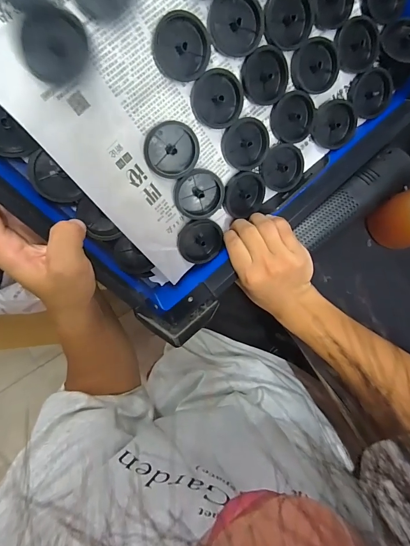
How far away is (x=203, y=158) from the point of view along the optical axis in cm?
31.4

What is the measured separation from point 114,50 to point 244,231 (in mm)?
202

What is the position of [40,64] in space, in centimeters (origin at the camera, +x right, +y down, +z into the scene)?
(-12.1, -15.4, 21.2)

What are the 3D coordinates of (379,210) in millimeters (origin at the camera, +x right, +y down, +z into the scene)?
(206, -75, 364)

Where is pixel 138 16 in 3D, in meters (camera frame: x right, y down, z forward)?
(-0.056, -0.215, 0.238)

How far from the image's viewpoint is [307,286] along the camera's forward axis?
355 millimetres

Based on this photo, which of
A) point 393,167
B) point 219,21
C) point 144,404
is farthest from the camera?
point 144,404

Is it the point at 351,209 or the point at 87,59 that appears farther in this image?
the point at 351,209

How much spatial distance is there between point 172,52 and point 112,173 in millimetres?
121

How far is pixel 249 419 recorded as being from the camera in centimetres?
44.4

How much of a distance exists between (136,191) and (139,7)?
153 millimetres

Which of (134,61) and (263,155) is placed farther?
(263,155)

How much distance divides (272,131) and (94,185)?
0.657 feet

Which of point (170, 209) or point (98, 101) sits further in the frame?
point (170, 209)

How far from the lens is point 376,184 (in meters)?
0.34

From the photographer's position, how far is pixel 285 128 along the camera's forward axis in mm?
334

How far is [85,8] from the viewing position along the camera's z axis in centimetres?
21.7

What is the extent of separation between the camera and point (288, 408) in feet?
1.66

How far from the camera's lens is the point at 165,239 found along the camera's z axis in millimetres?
339

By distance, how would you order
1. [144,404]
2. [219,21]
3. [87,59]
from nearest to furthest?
[87,59] → [219,21] → [144,404]

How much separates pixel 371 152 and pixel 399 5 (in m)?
0.16

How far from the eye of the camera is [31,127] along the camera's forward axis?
0.22m

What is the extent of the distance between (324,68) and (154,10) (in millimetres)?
194
